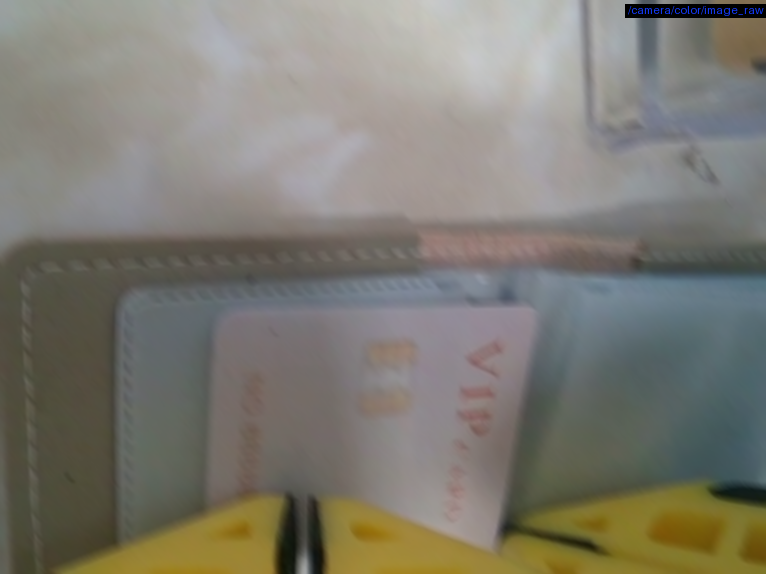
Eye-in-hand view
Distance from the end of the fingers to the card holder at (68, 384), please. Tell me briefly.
roughly 3.9 centimeters
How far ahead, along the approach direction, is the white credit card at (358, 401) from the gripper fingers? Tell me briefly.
Approximately 1.3 centimeters.
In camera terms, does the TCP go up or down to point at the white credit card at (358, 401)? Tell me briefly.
Go up to aim at the white credit card at (358, 401).
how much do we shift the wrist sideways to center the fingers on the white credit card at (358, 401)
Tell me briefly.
For the white credit card at (358, 401): 0.8 centimeters right.
